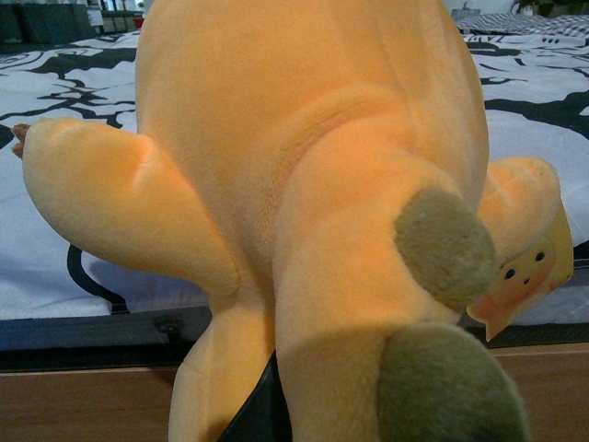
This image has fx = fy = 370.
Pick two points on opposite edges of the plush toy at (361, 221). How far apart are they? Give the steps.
Physical size: about 17.0 cm
Edges: (48, 221), (553, 221)
Apparent size = 553 - 48 = 505 px
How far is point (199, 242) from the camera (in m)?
0.093
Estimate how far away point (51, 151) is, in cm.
9.2
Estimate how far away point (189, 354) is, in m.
0.115
